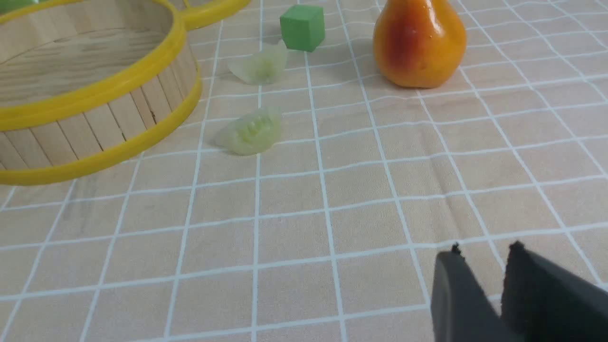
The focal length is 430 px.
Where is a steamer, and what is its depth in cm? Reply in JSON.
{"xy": [95, 118], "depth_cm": 32.8}
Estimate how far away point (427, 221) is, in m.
0.285
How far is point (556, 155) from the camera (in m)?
0.319
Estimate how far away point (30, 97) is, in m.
0.388
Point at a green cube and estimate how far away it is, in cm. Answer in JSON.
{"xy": [302, 26], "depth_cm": 44.9}
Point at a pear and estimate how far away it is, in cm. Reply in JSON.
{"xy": [418, 42], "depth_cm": 35.8}
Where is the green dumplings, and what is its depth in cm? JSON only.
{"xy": [250, 133], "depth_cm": 34.5}
